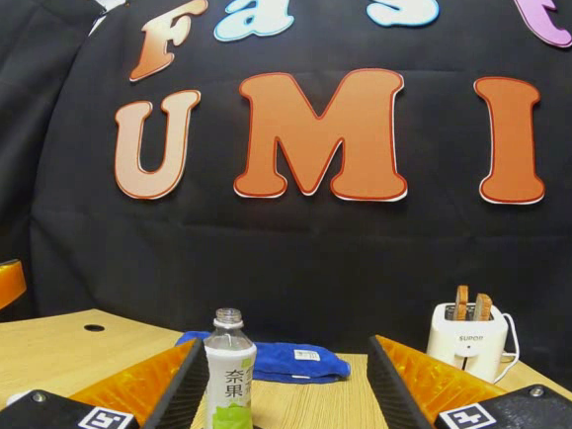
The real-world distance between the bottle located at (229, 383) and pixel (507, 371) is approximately 489 mm.
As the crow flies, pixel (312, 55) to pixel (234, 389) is 679 mm.
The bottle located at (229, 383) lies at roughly 240 mm from the camera.
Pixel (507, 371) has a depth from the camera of 393 mm.
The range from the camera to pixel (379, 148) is 544 mm.
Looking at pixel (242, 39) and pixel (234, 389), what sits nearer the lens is pixel (234, 389).
